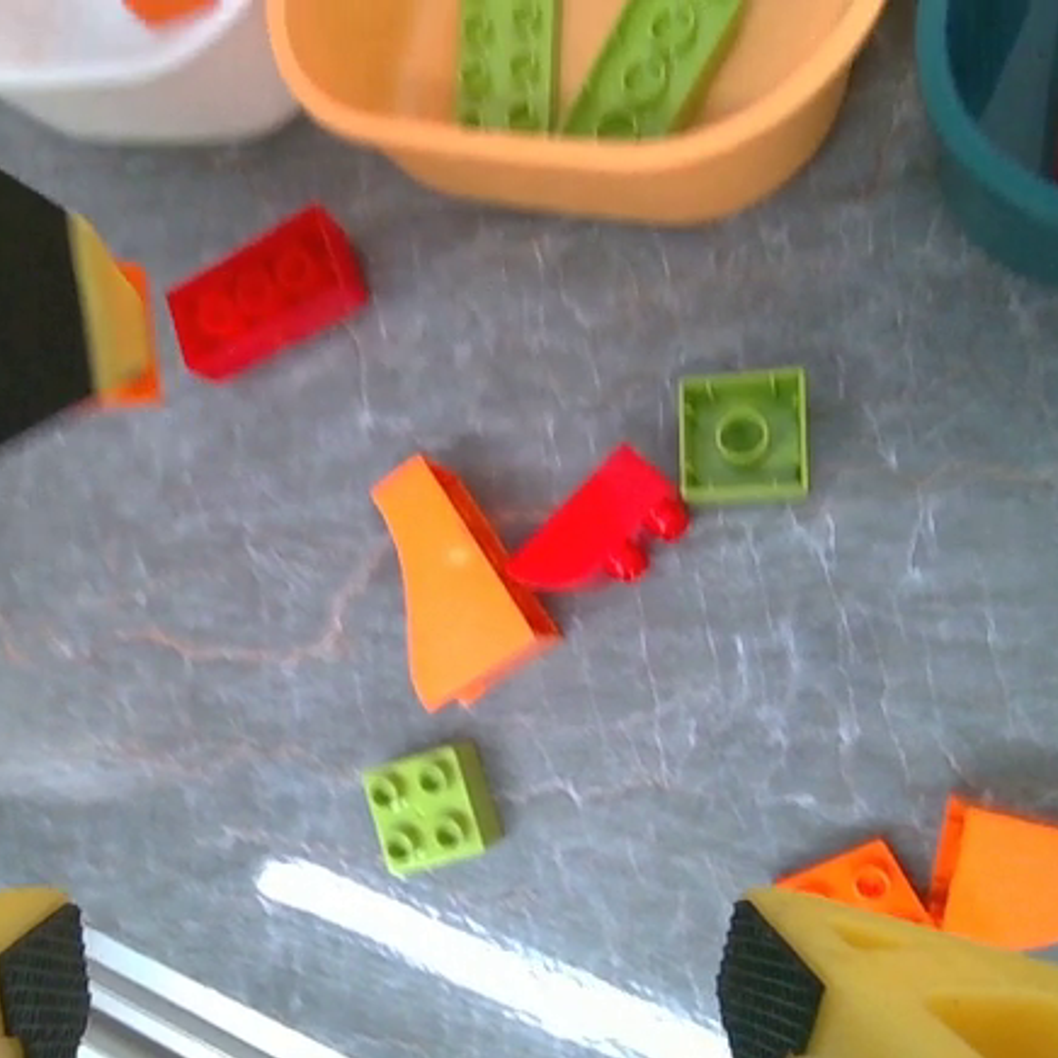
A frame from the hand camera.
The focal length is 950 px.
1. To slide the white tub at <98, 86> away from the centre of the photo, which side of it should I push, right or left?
Right.
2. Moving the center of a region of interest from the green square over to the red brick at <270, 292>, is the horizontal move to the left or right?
Left.
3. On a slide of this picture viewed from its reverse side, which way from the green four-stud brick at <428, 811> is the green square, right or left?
Left.
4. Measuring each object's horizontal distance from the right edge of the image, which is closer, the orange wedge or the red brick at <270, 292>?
The orange wedge.
